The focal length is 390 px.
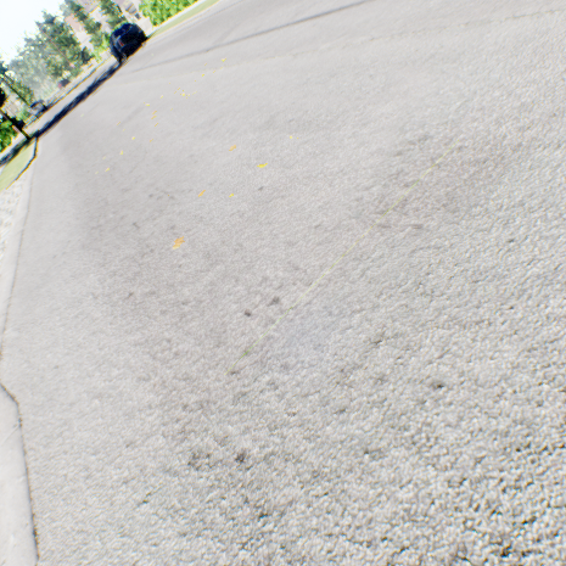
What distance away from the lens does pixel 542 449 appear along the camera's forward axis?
1.12 m

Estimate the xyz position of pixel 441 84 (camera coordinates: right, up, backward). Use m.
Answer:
(1.00, 1.28, -2.51)

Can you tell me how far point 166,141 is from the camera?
516 centimetres

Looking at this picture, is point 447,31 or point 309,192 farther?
point 447,31

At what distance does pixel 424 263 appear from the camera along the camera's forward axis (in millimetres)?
1701

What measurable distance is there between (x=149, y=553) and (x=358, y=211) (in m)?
1.80

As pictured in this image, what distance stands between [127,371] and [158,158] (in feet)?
11.0

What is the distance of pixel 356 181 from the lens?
7.61 ft

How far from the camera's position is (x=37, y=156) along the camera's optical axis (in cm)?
1431

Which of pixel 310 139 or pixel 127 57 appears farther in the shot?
pixel 127 57

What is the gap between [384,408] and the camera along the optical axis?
4.59 ft

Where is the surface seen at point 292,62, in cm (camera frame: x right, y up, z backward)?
(10, 260, -443)

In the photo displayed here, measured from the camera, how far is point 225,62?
6494 millimetres

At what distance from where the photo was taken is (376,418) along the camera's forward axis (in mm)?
1389

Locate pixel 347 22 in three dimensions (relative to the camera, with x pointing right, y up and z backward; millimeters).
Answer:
(721, 2973, -4317)

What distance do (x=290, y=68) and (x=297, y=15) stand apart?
2.33 m

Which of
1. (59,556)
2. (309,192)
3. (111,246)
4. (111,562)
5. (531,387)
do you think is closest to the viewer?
(531,387)

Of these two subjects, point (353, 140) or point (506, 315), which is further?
point (353, 140)

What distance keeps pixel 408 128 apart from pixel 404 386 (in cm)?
166

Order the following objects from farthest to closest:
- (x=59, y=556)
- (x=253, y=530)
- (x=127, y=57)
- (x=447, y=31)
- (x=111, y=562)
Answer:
(x=127, y=57), (x=447, y=31), (x=59, y=556), (x=111, y=562), (x=253, y=530)

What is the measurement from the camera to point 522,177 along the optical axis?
1.73 m

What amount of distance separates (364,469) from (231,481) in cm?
52

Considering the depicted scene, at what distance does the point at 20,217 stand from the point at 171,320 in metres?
6.93
